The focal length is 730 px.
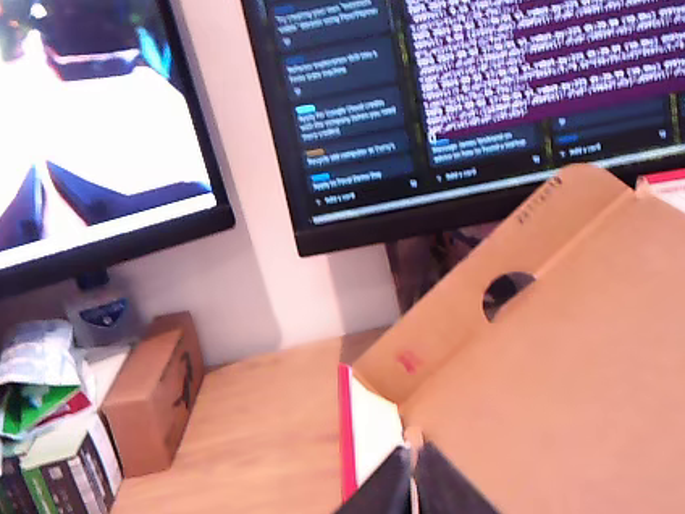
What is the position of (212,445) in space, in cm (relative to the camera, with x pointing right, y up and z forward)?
(-8.8, -12.9, 49.8)

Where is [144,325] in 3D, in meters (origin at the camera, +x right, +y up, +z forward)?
(-0.163, -0.057, 0.615)

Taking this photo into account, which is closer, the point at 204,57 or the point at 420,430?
the point at 420,430

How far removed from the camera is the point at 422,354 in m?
0.465

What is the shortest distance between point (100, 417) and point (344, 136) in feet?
0.772

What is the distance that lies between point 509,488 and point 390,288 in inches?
12.46

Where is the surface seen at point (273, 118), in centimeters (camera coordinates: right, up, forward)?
(-4.3, 8.8, 48.0)

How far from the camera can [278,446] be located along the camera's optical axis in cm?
47.7

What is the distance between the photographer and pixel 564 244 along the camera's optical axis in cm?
44.5

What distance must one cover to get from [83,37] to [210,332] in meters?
0.247

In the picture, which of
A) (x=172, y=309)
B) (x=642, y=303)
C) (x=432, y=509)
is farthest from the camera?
(x=172, y=309)

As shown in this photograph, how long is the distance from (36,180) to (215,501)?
0.236m

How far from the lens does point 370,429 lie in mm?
425

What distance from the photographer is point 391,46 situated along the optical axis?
1.518ft

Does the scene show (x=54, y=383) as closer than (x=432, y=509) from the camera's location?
No

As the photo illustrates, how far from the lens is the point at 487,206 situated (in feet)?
1.566

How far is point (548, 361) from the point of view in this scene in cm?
36.7

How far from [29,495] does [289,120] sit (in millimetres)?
275

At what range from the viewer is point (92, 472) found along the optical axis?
43.6 centimetres

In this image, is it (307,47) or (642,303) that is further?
(307,47)

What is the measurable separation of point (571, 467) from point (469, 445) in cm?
7.8

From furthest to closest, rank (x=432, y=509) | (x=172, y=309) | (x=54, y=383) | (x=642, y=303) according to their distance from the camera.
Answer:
(x=172, y=309) → (x=54, y=383) → (x=642, y=303) → (x=432, y=509)

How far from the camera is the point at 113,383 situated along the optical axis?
49.5 centimetres
